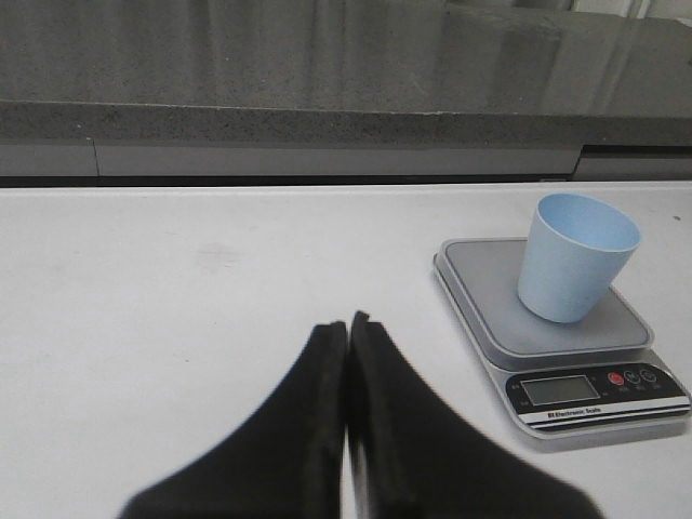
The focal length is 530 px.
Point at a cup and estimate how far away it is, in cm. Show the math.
Location: (560, 291)
Edges: (531, 309), (602, 202)
Size in pixels = sqrt((602 - 531)^2 + (309 - 202)^2) = 128 px
Real size: about 10.2 cm
Distance from the camera = focal length * real size / size in pixels = 530 * 10.2 / 128 = 42.2 cm
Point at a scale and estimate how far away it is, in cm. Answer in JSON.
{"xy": [589, 375], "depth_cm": 40.6}
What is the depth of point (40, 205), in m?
0.54
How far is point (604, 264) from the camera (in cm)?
37.8
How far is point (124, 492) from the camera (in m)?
0.32
